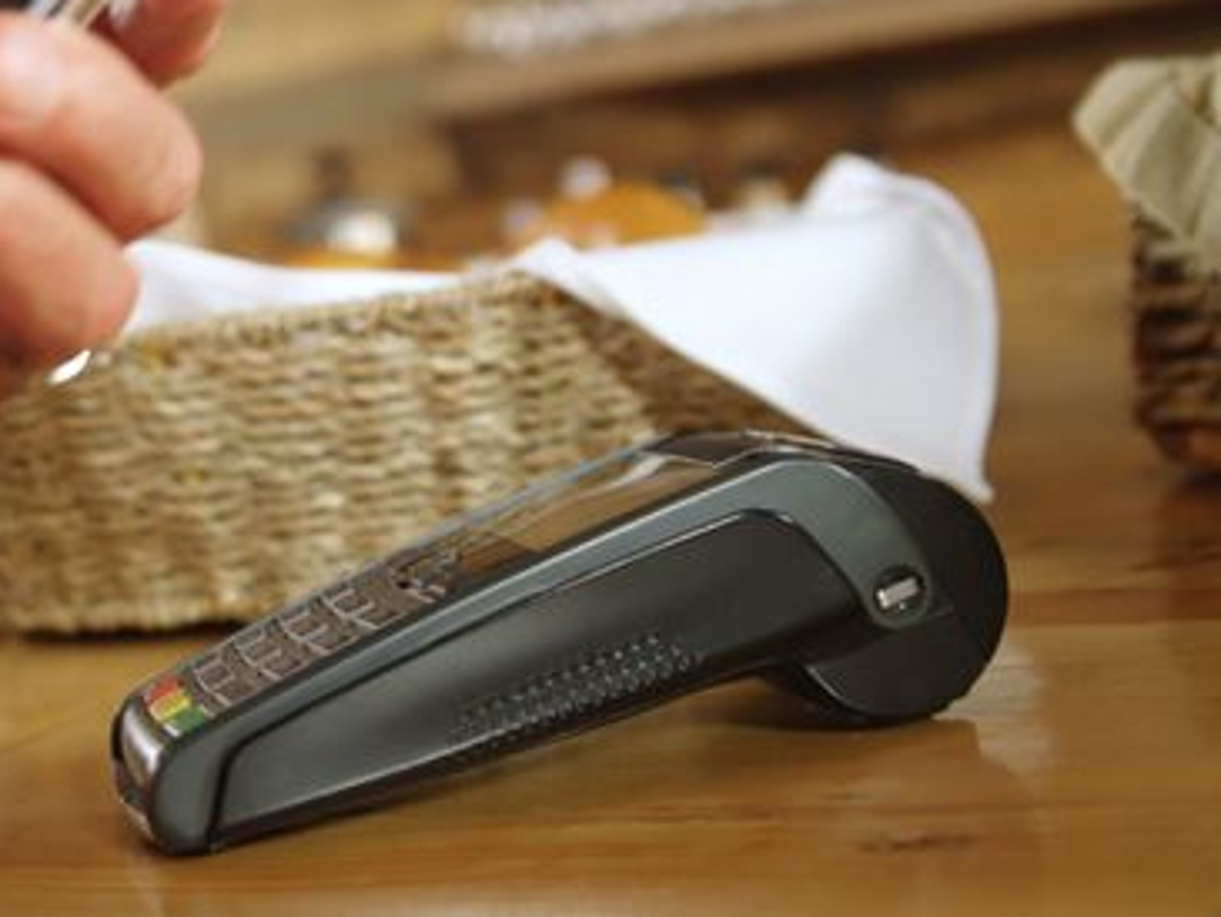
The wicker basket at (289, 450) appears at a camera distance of 85.5 cm.
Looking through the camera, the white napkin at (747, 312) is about 85.6 cm away.
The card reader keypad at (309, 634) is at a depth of 65.5 cm.
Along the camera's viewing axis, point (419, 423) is 85.2 cm out.
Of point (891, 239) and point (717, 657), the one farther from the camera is point (891, 239).
